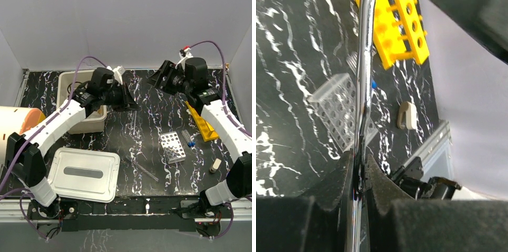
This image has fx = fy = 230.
(1) Can you see whether point column 439, row 47 or point column 313, row 41 is farther from the camera?
Solution: point column 439, row 47
(2) Can you see whether point column 422, row 148 or point column 264, row 59 is farther from the camera?
Solution: point column 422, row 148
(3) Can you see whether point column 333, row 121 or point column 499, row 193 is farther from the camera?
Solution: point column 499, row 193
(4) Distance of point column 259, row 121 from the lens?
Solution: 30.7 cm
(5) How much is the distance from point column 259, row 121 to point column 264, row 59?
Solution: 8.7 cm
